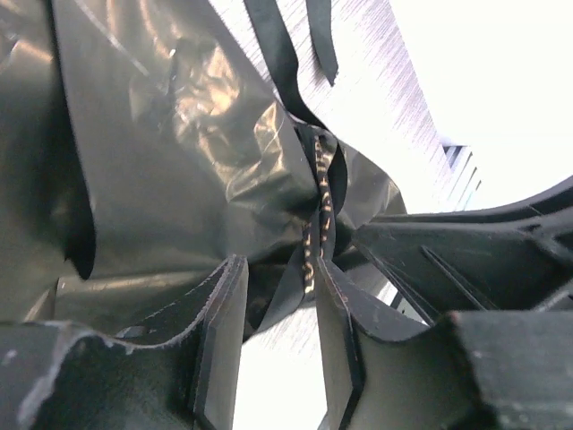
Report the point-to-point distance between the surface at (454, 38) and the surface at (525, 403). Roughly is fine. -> 45 cm
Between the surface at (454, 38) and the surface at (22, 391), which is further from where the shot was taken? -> the surface at (454, 38)
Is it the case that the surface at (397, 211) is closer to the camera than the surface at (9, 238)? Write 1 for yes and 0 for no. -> 0
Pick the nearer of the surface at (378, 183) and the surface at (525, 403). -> the surface at (525, 403)
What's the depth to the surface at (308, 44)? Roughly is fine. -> 28 cm
